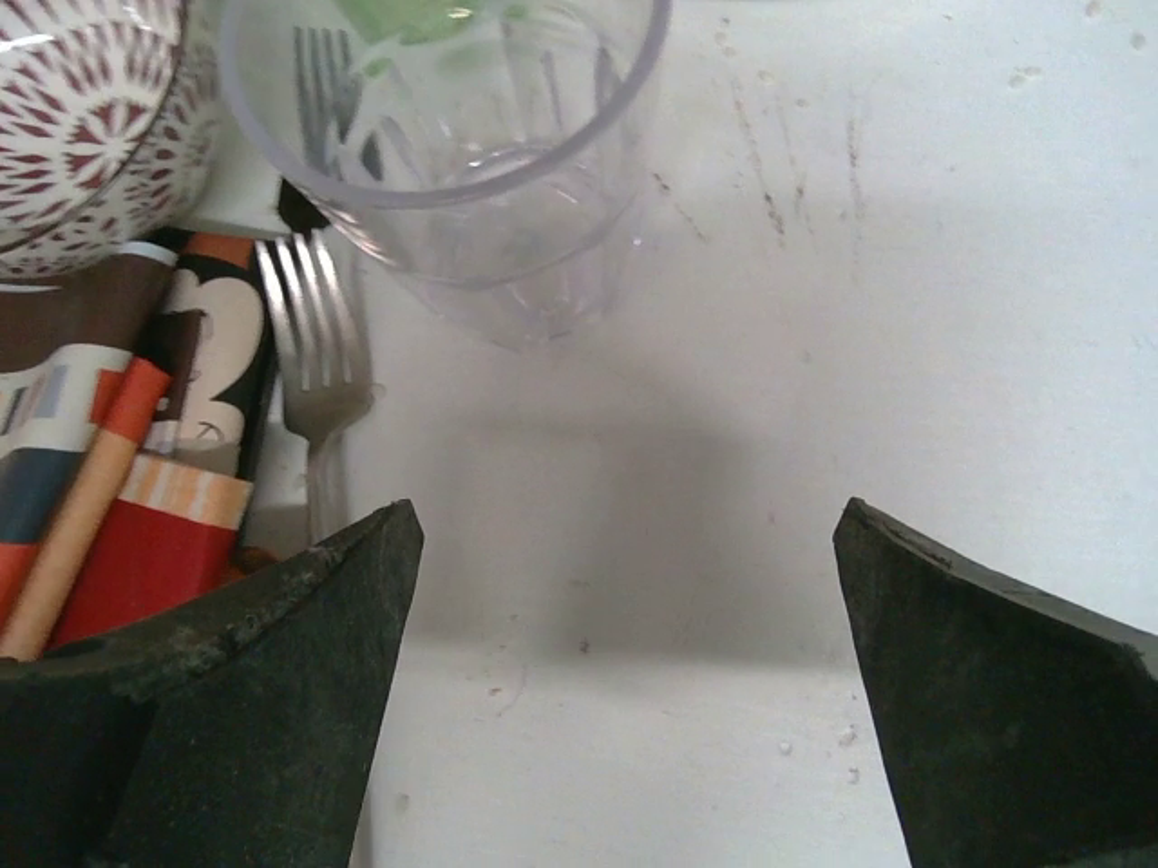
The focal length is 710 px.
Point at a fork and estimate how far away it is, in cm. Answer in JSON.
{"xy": [322, 353], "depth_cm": 20.1}
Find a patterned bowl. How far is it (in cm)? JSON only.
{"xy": [111, 118], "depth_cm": 22.1}
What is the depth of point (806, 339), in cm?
19.2
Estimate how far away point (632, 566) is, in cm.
18.1
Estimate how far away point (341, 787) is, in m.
0.106
